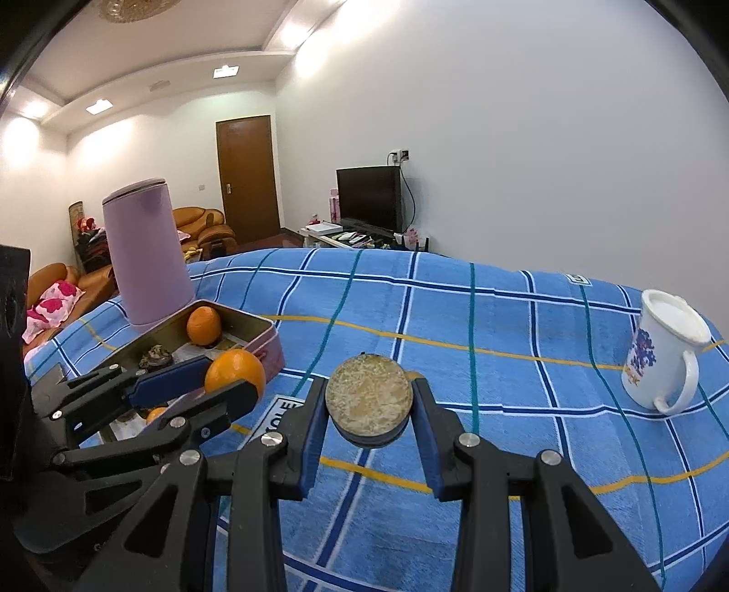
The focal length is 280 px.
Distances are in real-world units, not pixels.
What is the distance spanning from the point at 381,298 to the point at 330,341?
0.277ft

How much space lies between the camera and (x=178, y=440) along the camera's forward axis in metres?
0.080

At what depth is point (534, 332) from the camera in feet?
0.911

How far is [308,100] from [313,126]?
39.5 cm

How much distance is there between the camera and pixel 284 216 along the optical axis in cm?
405.4

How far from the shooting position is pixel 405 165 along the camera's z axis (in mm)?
1652

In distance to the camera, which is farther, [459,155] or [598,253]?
[459,155]

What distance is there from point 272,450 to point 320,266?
1.100 feet

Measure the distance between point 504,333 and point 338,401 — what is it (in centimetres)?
24.5

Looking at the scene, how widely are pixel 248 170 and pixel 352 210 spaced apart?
266.8 centimetres

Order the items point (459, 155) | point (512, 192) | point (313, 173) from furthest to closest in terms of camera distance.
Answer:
point (313, 173), point (459, 155), point (512, 192)

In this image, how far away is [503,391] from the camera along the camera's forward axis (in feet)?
0.730

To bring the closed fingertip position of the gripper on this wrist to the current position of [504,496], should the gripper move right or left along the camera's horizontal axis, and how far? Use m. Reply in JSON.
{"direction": "right", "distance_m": 0.032}

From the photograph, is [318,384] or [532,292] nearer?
[318,384]

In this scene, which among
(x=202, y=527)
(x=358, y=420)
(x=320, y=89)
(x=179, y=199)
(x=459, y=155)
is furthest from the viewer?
(x=179, y=199)

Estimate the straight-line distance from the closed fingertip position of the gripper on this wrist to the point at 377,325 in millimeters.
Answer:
186

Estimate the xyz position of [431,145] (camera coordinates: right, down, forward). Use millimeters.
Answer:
(376, -1002, 1417)

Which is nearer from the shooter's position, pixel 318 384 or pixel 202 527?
pixel 202 527

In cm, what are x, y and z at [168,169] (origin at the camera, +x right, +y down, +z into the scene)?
(-292.4, -211.0, 291.3)

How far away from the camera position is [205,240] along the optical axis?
2.926m

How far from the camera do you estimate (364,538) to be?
0.124 metres

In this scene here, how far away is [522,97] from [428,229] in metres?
1.013

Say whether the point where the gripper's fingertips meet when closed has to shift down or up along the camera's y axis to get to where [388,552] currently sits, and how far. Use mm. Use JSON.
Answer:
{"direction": "down", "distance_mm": 99}

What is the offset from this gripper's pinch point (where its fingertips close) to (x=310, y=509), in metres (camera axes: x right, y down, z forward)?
(-0.037, 0.086, 0.012)

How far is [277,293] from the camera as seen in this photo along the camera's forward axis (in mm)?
365

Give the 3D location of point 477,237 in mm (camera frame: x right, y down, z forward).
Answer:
(589, -409, 1384)

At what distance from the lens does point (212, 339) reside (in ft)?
0.972
